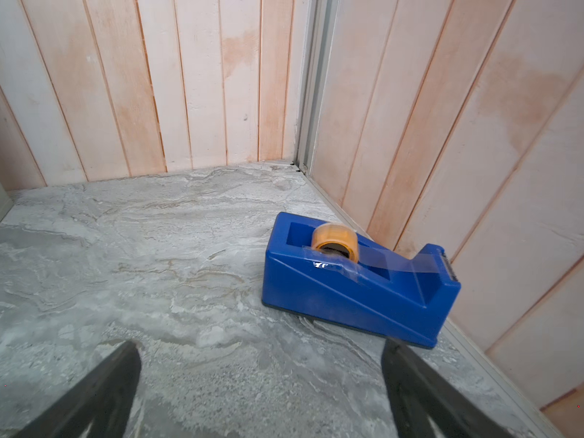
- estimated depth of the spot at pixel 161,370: 7 inches
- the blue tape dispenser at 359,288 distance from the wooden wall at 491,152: 7 inches
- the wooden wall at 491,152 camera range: 10 inches
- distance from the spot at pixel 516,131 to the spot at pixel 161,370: 14 inches
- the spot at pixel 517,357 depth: 11 inches
